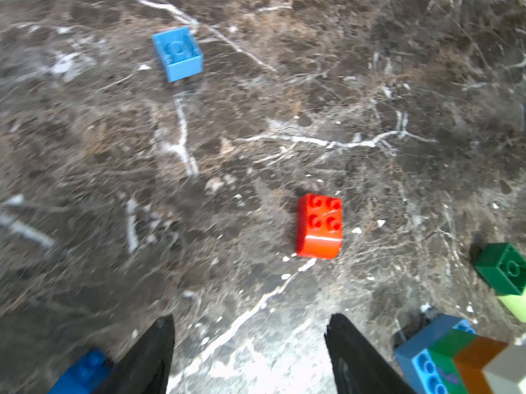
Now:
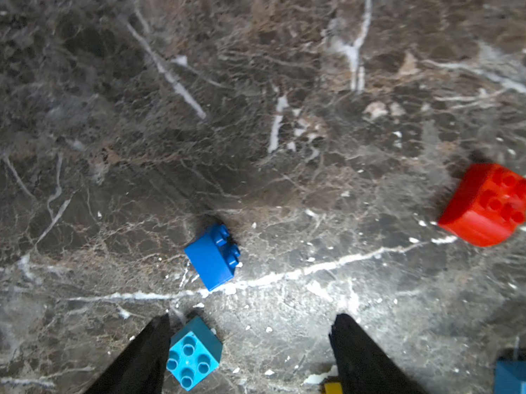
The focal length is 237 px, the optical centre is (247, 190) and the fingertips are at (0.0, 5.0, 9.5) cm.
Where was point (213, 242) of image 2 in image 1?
[75, 379]
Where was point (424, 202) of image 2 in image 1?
[279, 241]
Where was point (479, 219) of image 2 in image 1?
[314, 238]
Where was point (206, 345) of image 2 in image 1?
out of view
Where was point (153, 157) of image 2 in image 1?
out of view
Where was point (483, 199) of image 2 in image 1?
[310, 222]
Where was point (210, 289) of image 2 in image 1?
out of view
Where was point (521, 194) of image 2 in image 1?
[331, 208]
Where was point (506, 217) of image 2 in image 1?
[331, 229]
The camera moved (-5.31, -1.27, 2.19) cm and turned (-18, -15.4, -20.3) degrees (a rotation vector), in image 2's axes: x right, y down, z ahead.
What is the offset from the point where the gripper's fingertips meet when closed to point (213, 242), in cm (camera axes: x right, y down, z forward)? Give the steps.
In image 1: (75, 379)
Lens distortion: small
With the camera's turn undone = (75, 379) rotated by (18, 15.4, 20.3) degrees = (144, 222)
Shift in x = 144 - 213 = -69 px
Pixels from centre = 144 - 247 = -103 px
Depth = (focal length * move right - pixels from centre * move ahead) / shift = (237 * (-5.31) - (-103) * 2.19) / (-69) = (-1258.47 - (-225.57)) / (-69) = -1032.9 / (-69) = 15.0 cm
Right of the camera: about -2.1 cm
Down from the camera: about 3.0 cm
Offset = (right, down, depth) - fingertips = (-2.1, 3.0, 15.0) - (0.0, 5.0, 9.5) = (-2.1, -2.0, 5.5) cm
Between the fingers? no
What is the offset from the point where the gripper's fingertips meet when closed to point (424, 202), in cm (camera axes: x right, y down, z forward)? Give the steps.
In image 1: (279, 241)
Lens distortion: small
With the camera's turn undone = (279, 241) rotated by (18, 15.4, 20.3) degrees = (338, 188)
Shift in x = 338 - 424 = -86 px
Pixels from centre = 338 - 247 = 91 px
Depth = (focal length * move right - pixels from centre * move ahead) / shift = (237 * (-5.31) - 91 * 2.19) / (-86) = (-1258.47 - 199.29) / (-86) = -1457.76 / (-86) = 17.0 cm
Right of the camera = (x - centre x) * depth / focal length = (424 - 247) * 17.0 / 237 = 12.7 cm
Down from the camera = (y - centre y) * depth / focal length = (202 - 190) * 17.0 / 237 = 0.9 cm
Offset = (right, down, depth) - fingertips = (12.7, 0.9, 17.0) - (0.0, 5.0, 9.5) = (12.7, -4.1, 7.5) cm
Between the fingers? no
